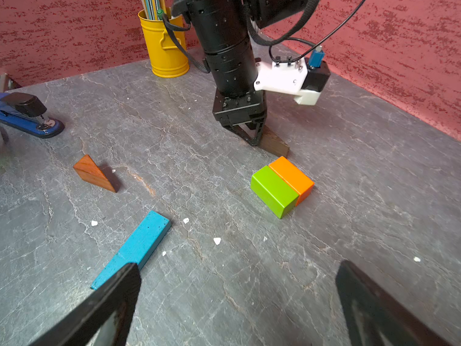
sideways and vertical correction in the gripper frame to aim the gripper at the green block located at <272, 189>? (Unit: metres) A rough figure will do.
right: 0.05 metres, down: 0.06 metres
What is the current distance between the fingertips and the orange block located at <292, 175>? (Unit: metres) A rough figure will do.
0.21 metres
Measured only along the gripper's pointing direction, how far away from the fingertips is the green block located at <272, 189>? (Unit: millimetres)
162 millimetres
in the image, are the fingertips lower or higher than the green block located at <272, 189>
lower
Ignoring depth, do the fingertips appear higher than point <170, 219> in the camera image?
no
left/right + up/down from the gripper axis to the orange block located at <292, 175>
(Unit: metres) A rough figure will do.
right: 0.08 metres, down: 0.06 metres
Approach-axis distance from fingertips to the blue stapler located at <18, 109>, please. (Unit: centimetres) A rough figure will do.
26 centimetres
